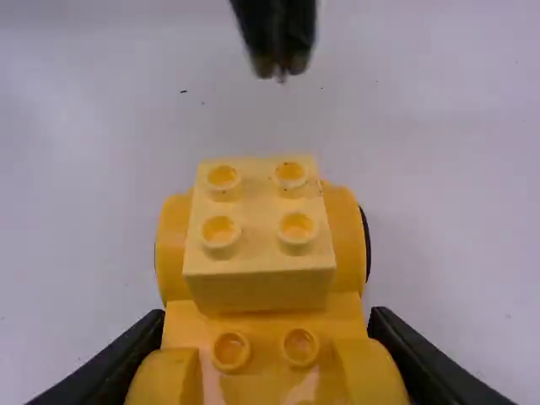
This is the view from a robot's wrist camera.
How far above or below the gripper's pointing line does the block @ (x=259, y=253) sit in the in-hand camera? Use a full sentence.
Answer:
In the gripper frame, the vertical correction needed to align with the block @ (x=259, y=253) is 0.033 m up.
sideways move needed to align with the block @ (x=259, y=253)? Use a full sentence.
Answer:
Compared with the fingertips, the block @ (x=259, y=253) sits off to the side by 0.003 m left.
